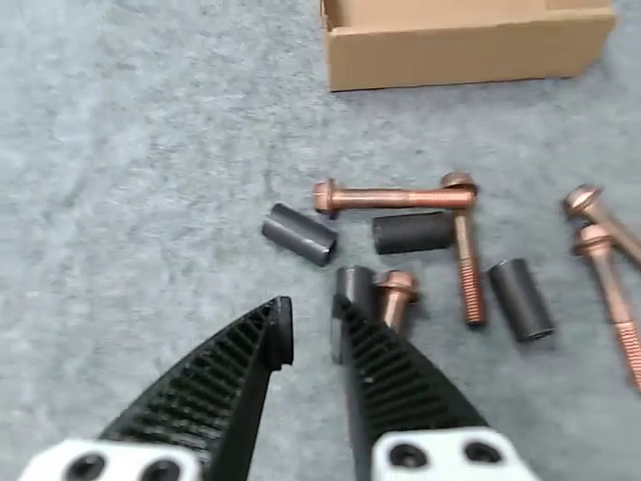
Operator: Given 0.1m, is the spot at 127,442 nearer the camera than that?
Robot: Yep.
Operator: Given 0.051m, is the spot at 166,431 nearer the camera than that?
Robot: Nope.
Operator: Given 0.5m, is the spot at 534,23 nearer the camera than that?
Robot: Yep.
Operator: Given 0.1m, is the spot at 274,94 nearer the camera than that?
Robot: Nope.
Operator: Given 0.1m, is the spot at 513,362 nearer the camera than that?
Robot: Nope.
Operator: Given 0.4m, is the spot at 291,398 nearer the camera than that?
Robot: Yep.
